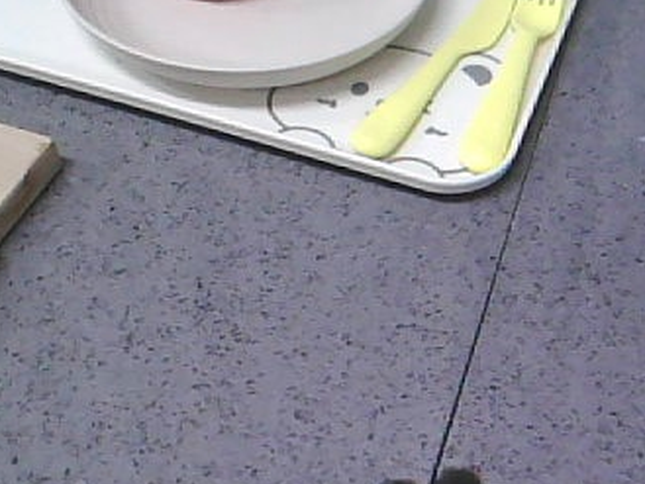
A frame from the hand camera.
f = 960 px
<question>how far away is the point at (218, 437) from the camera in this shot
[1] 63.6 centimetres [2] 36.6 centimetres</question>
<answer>2</answer>
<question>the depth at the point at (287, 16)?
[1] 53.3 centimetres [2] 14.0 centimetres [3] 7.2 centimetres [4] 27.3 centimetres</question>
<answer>1</answer>
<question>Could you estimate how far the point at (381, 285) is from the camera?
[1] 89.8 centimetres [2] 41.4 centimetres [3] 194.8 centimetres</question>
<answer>2</answer>
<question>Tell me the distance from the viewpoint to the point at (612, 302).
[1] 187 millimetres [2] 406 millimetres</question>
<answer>2</answer>
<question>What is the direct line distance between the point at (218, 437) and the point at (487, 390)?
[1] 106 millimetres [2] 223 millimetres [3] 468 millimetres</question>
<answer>1</answer>
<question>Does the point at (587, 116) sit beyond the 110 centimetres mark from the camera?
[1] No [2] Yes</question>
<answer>1</answer>
